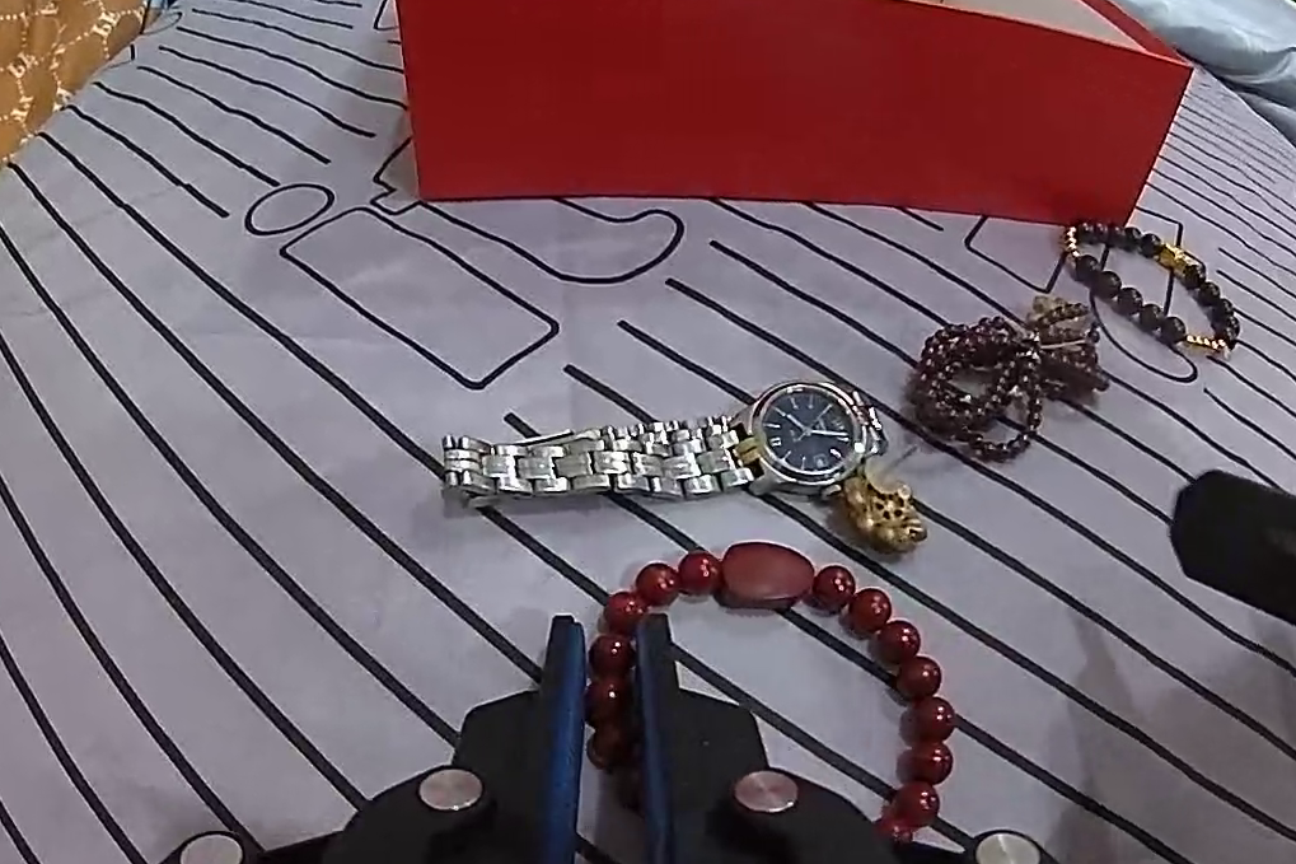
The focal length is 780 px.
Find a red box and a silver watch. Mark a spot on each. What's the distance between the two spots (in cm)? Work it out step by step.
Red box: at (603, 26), depth ~ 16.7 cm
Silver watch: at (808, 433), depth ~ 15.1 cm
Offset across the image ~ 10.4 cm
Depth offset = 16.7 - 15.1 = 1.6 cm
Total distance = sqrt(offset across the image**2 + depth offset**2) = sqrt(10.4**2 + 1.6**2) = 10.5 cm
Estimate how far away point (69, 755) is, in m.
0.108
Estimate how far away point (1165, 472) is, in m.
0.156
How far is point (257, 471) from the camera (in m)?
0.149
